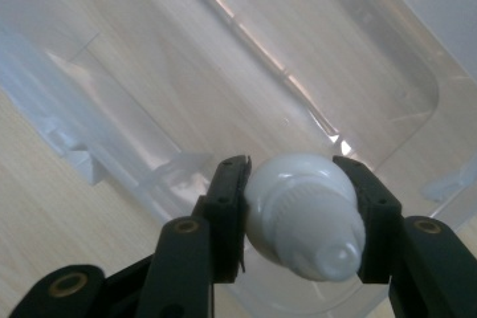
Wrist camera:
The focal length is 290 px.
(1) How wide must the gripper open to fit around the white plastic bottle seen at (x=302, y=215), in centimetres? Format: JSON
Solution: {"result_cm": 3.0}
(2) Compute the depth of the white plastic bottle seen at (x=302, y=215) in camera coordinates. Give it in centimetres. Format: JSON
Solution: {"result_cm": 6.7}
